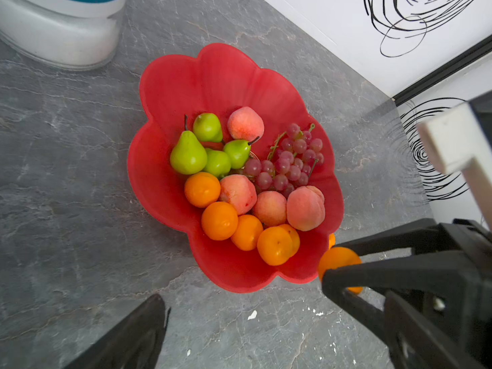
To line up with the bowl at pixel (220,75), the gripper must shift left.
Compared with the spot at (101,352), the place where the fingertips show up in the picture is higher.
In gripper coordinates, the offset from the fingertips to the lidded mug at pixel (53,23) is 15.4 centimetres left, 10.6 centimetres up and 12.7 centimetres forward.
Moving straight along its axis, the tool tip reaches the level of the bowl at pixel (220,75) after 22.4 centimetres.
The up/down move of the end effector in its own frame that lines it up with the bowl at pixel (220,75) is 6.7 centimetres up.
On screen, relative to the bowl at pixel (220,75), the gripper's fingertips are lower.
